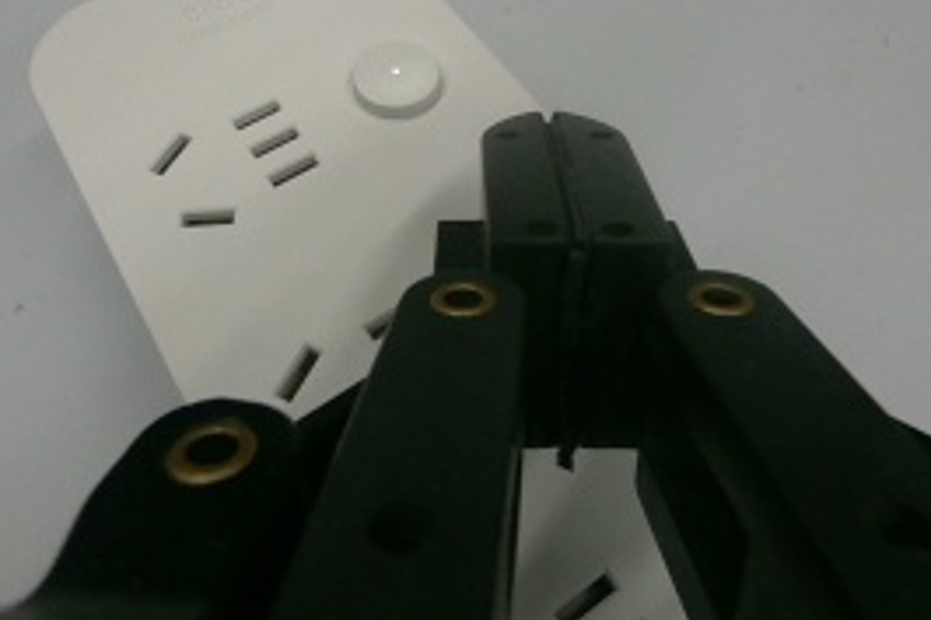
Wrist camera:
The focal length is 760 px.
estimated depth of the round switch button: 12 centimetres.
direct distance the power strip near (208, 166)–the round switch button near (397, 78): 3 centimetres.
